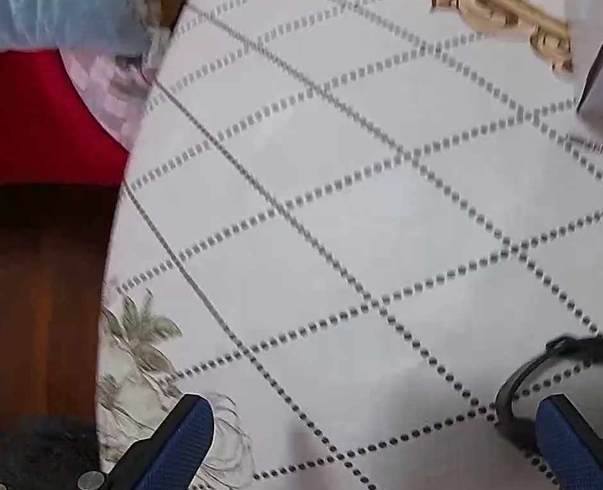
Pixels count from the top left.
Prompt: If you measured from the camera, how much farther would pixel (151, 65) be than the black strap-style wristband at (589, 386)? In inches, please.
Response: ~9.0 inches

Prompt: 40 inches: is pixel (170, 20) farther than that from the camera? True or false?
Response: false

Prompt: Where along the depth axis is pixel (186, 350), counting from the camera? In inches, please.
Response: ~7.4 inches

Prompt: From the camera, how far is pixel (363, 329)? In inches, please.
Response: ~6.4 inches

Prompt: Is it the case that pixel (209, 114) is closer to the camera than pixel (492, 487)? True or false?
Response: false

